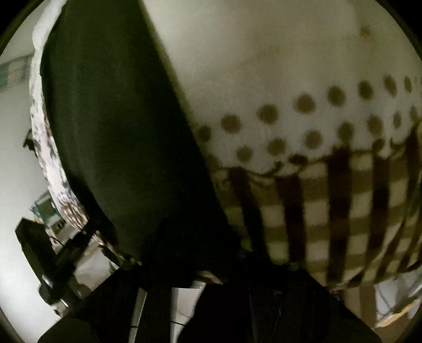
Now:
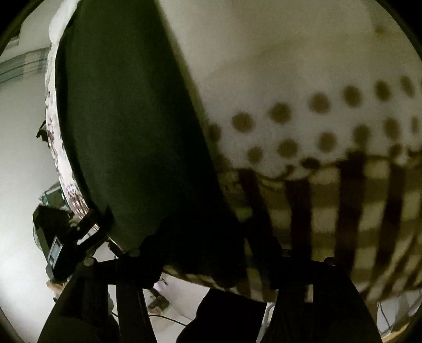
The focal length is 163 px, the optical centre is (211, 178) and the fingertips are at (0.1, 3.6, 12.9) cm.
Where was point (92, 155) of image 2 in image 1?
[82, 160]
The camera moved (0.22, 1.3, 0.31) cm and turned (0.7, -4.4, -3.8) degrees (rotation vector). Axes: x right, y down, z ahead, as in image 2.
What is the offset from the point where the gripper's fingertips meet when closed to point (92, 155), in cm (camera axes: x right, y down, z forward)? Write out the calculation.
In image 1: (82, 160)
Lens distortion: too large to triangulate
Depth ≈ 16.0 cm
Right of the camera ≈ -14.7 cm
Down from the camera ≈ -3.0 cm
Offset = (right, down, depth) - fingertips = (-14.7, -3.0, 16.0) - (0.1, 3.6, 12.9) = (-14.8, -6.6, 3.1) cm
Would closing now pinch that exact spot? no
